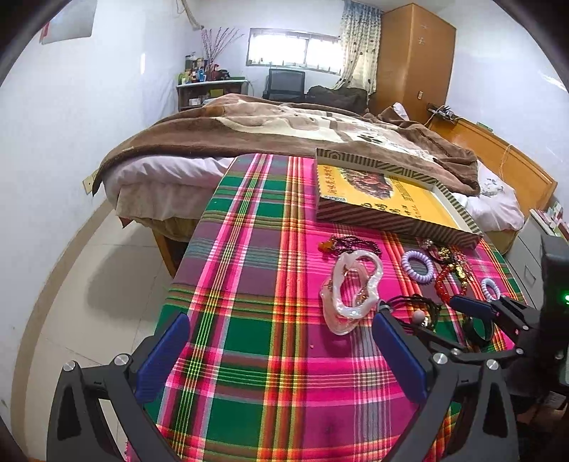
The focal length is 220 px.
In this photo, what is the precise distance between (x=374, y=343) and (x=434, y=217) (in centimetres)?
31.6

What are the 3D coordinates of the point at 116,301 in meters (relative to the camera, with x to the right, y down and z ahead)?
(-0.681, 0.216, 0.688)

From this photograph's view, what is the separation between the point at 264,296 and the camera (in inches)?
8.01

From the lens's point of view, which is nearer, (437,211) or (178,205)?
(437,211)

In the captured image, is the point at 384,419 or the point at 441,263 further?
the point at 441,263

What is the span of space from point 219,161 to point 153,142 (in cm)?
21.3

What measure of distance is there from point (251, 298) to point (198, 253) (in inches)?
3.29

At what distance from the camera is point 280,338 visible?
0.570 ft

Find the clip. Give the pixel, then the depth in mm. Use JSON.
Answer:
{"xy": [350, 291], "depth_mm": 216}

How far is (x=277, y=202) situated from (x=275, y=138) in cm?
47.9

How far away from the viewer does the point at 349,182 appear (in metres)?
0.398

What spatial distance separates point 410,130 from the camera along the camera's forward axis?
1304 mm

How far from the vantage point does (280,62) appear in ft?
6.248

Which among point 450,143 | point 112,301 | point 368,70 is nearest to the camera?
point 112,301

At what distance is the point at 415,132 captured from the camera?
1283 mm

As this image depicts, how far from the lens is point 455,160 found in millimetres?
905

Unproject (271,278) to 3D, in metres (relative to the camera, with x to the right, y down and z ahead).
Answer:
(-0.011, 0.030, 0.220)

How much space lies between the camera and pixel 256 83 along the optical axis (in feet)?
6.672
